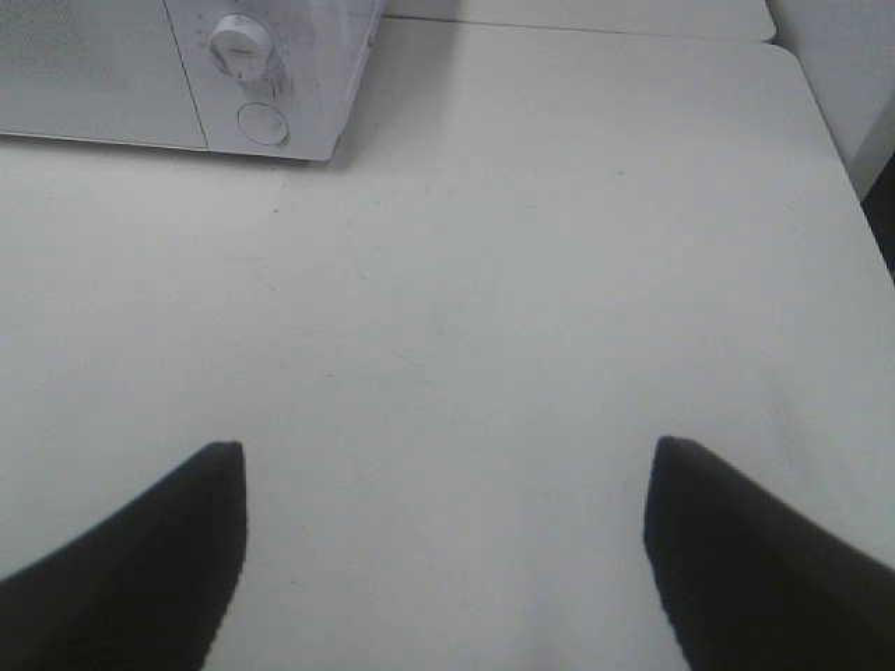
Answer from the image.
- Can you say whether moving the gripper left would take it away from the round knob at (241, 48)?
- no
- In this image, should the gripper shift left or right to narrow the gap between itself and the round button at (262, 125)?
- left
- The spot occupied by the microwave at (203, 76) is where the round button at (262, 125) needs to end up; what move in the camera's left/right, up/down and forward/back directions gets it there?
- 3.2 cm left, 2.6 cm up, 2.7 cm back
- Would the fingertips move past the round knob with the gripper advancing 17 cm?
- no
